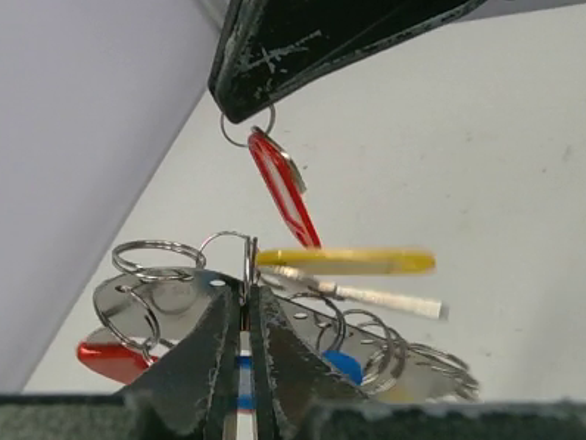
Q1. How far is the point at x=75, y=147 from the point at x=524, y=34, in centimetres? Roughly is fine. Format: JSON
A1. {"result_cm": 56}

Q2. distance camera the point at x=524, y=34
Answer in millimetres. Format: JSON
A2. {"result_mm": 634}

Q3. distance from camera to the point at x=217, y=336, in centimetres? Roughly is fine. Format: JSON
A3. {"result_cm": 10}

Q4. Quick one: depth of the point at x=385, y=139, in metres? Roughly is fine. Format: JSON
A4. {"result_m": 0.64}

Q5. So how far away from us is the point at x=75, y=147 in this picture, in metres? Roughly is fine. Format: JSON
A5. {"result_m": 0.75}

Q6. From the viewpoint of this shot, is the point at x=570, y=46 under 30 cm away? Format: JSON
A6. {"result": false}

